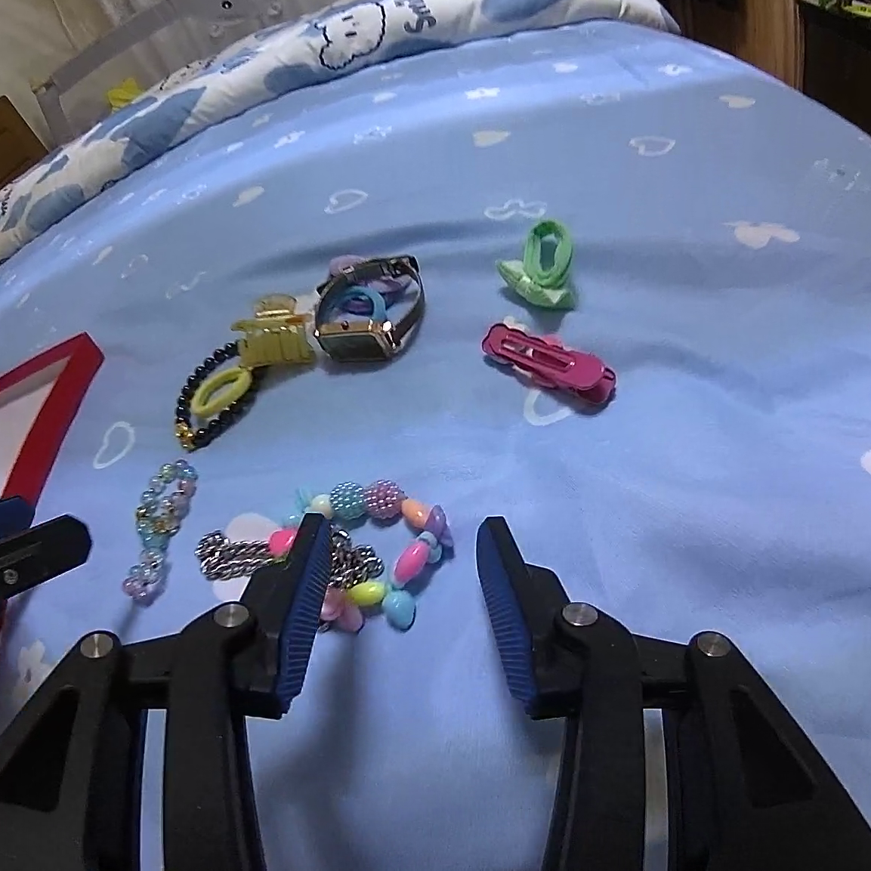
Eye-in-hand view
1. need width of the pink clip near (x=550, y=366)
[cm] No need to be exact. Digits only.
2
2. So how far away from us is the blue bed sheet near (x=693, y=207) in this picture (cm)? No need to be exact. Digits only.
21
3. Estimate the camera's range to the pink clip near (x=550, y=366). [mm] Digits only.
170
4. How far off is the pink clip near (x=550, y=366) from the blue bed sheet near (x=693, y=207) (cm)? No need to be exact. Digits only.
15
